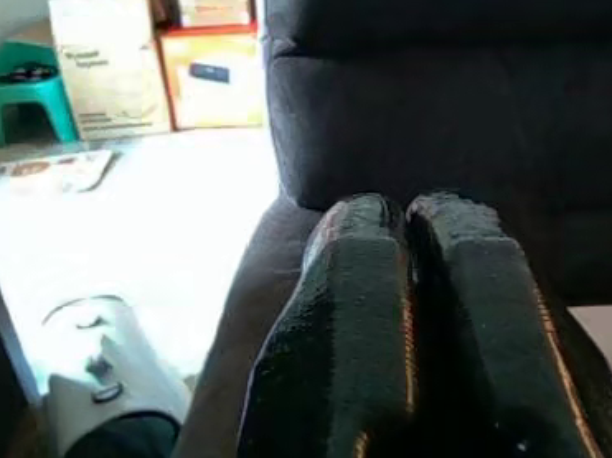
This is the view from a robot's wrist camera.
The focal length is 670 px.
depth order point (306, 46) vs point (157, 396) - farther: point (157, 396)
point (101, 335) or point (370, 55) in front: point (370, 55)
point (53, 452) distance from point (101, 335): 20.3 centimeters
line length point (306, 46) to point (157, 396): 58.8 centimeters
estimated depth of point (48, 399): 114.1 centimeters
depth to point (53, 452): 106.8 centimeters
point (352, 106) depth (from camera): 76.1 centimeters
